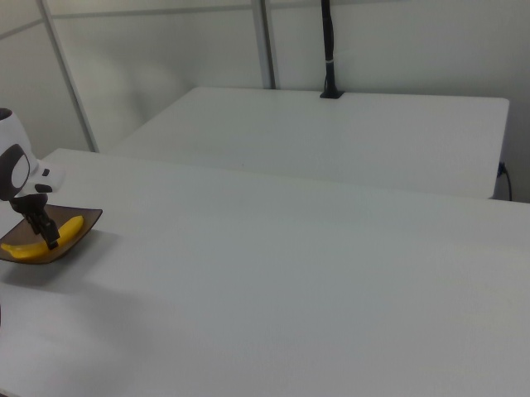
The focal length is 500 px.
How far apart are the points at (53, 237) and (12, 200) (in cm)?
12.4
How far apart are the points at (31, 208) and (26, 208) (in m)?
0.008
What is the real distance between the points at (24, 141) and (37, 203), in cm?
15.2
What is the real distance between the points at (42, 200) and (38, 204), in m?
0.013
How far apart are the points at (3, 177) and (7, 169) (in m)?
0.017
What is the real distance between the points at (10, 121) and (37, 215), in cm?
23.2
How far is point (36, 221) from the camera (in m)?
1.093
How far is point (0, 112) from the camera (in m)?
0.934
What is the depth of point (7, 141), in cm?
92.7
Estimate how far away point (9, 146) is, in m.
0.928
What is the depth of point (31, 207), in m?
1.060
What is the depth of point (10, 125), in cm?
93.3
